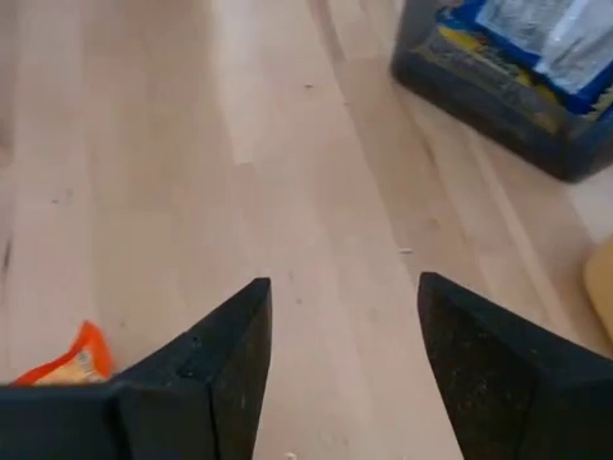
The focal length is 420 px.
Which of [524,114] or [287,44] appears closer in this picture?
[524,114]

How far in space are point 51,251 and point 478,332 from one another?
254 mm

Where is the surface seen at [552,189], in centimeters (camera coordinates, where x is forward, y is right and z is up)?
(31.2, 18.5, 3.0)

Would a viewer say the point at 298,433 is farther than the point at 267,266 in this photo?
No

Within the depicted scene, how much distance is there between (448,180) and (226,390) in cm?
27.3

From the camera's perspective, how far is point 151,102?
0.995ft

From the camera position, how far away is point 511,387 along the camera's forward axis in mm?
66

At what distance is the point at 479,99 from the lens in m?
0.308

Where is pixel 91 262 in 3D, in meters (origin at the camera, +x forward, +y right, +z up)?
(0.249, -0.131, -0.020)

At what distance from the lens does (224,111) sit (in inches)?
12.11

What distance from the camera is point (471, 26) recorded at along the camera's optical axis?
289 millimetres

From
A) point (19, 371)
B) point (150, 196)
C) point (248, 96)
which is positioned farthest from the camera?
point (248, 96)

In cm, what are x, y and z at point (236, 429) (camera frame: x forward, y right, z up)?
(7.3, -1.2, -3.5)

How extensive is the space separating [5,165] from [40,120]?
0.040 meters

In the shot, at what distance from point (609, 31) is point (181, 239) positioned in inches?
12.16

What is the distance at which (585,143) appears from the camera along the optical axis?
286mm

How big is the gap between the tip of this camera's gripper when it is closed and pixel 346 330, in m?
0.148

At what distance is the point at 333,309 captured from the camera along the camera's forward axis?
25.5cm

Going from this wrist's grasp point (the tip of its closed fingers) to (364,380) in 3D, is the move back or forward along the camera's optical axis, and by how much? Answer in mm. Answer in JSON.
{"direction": "forward", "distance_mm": 131}

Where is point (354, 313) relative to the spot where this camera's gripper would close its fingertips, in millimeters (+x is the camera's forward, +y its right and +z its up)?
(146, 20, -33)

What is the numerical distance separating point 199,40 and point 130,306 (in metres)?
0.220

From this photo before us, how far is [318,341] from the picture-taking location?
24.6 centimetres

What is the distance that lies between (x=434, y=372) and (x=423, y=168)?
0.765 ft

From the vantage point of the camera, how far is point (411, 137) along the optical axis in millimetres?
318

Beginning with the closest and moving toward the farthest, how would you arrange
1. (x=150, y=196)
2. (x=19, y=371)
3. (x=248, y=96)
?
(x=19, y=371) < (x=150, y=196) < (x=248, y=96)

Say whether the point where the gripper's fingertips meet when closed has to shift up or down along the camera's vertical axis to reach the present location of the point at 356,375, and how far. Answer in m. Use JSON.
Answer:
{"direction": "down", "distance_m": 0.065}

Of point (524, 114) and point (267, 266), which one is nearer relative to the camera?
point (267, 266)
